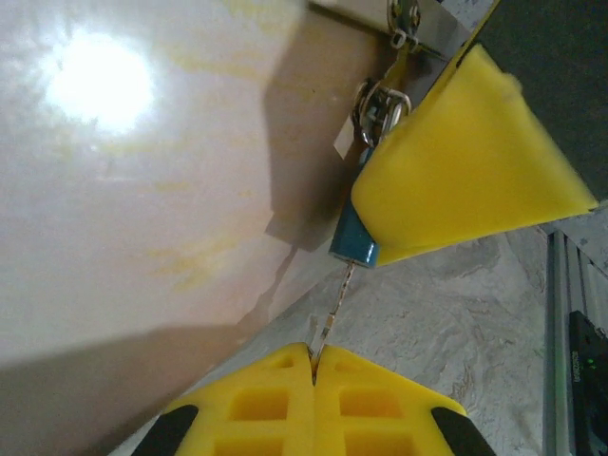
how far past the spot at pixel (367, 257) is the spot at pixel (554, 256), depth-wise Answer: 45.2 centimetres
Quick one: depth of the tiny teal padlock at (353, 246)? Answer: 8.5 centimetres
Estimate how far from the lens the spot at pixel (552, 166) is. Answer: 6.6 centimetres
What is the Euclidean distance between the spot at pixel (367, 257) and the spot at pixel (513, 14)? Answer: 5.5 centimetres
